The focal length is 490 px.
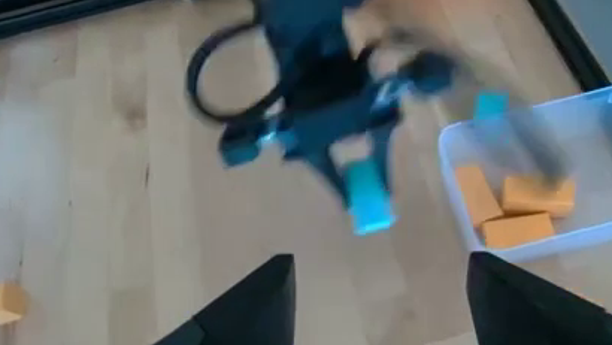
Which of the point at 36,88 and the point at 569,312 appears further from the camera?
the point at 36,88

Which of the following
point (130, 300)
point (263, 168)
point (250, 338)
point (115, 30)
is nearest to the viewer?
point (250, 338)

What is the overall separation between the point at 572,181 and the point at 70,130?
55.5 cm

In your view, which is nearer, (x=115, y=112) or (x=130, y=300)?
(x=130, y=300)

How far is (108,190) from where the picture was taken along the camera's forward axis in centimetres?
54.9

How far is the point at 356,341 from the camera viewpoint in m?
0.423

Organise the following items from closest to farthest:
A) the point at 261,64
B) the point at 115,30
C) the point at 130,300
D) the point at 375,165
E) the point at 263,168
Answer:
the point at 375,165 → the point at 130,300 → the point at 263,168 → the point at 261,64 → the point at 115,30

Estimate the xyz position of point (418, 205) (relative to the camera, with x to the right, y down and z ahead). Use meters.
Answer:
(0.113, 0.033, 0.477)

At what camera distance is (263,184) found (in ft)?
1.706

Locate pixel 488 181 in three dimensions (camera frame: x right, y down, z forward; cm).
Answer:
(18.3, 0.9, 47.2)

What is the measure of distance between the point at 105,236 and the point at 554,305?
1.689ft

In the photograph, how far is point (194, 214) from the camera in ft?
1.695

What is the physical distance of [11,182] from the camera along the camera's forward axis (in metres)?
0.579

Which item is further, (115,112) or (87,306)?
(115,112)

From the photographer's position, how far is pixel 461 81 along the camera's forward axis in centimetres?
54.4

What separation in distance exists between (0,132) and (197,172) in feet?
0.887

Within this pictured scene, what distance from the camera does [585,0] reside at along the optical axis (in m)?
1.596

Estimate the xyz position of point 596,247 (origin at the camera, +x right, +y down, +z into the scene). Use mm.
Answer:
(266, 68, 421)

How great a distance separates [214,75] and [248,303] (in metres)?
0.556

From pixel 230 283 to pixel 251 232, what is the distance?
55 mm

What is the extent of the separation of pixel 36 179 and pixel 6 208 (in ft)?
0.141

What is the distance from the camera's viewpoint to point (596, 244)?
420 mm

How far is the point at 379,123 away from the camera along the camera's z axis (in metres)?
0.359
